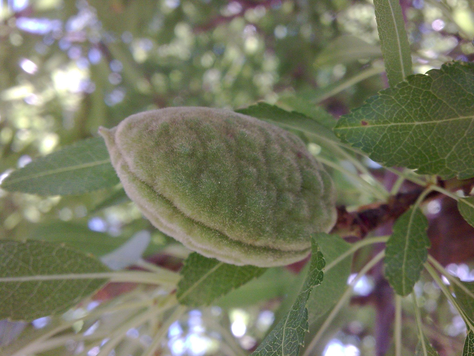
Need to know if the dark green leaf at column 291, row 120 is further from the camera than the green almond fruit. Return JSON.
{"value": true}
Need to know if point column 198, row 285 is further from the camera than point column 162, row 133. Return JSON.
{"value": true}
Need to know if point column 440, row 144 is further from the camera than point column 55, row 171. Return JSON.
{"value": false}
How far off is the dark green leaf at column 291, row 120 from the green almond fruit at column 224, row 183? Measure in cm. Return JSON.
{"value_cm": 2.6}
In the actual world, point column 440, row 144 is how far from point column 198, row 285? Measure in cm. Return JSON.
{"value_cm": 5.0}
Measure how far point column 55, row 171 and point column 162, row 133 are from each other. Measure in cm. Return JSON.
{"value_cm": 3.5}
